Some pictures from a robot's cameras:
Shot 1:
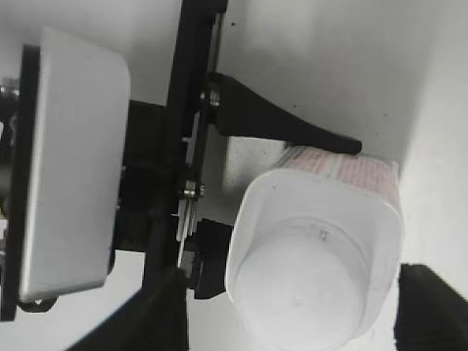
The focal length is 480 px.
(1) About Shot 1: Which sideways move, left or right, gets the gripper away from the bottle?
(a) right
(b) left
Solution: b
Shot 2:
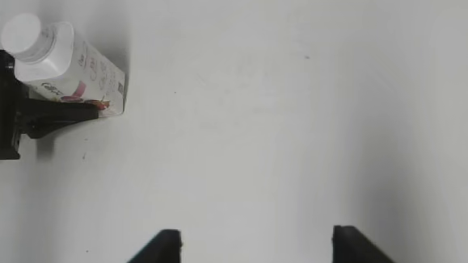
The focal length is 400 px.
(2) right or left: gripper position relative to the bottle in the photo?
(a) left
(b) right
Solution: b
